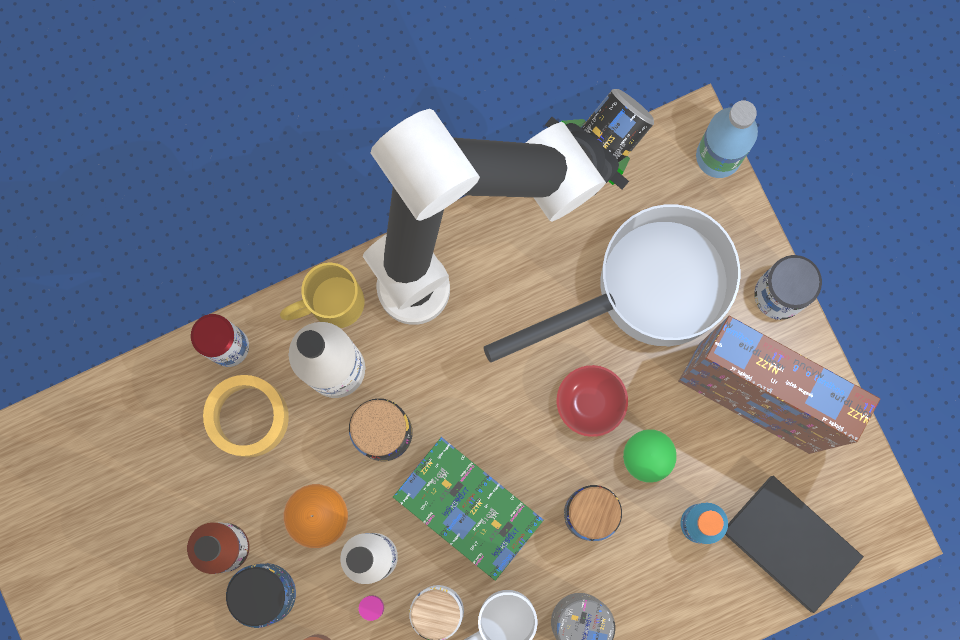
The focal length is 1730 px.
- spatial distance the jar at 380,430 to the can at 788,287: 1.7 feet
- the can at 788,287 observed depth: 6.9 feet
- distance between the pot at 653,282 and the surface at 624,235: 0.2 feet
